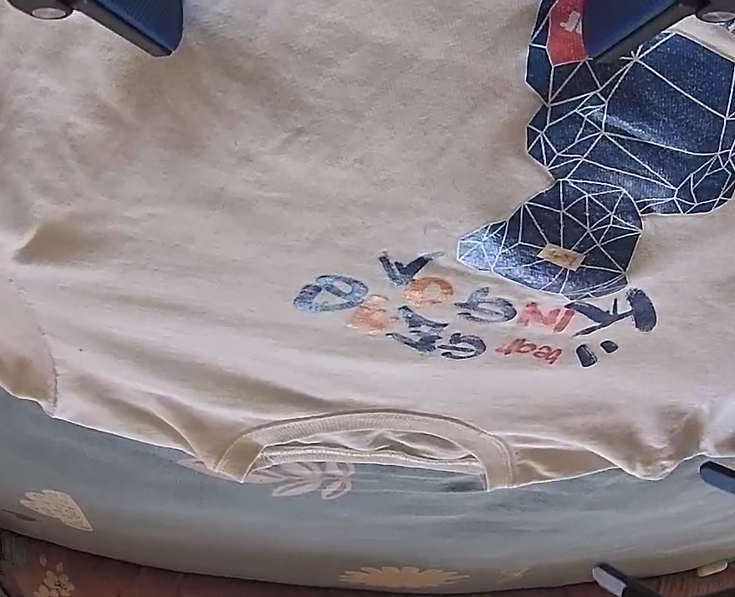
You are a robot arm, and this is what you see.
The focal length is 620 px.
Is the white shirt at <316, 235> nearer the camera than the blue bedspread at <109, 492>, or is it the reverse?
white shirt
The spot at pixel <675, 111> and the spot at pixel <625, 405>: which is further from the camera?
spot at pixel <625, 405>
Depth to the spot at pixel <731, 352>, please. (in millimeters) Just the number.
275
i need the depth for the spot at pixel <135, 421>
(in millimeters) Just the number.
310
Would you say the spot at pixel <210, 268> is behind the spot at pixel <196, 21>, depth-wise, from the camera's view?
Yes.
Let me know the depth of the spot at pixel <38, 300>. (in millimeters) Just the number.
222
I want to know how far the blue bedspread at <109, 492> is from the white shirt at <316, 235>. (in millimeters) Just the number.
364
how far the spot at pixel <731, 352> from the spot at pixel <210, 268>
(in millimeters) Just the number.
247
